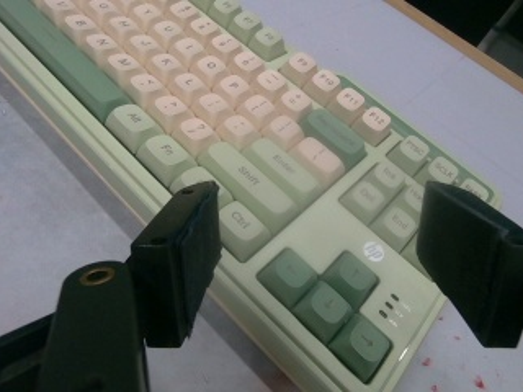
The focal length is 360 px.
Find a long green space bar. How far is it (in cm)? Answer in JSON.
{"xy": [93, 89], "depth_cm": 16.6}
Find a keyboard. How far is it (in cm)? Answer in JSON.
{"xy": [170, 85], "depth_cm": 18.5}
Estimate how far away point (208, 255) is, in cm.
9.0
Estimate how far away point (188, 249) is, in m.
0.076
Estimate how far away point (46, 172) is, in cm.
16.5
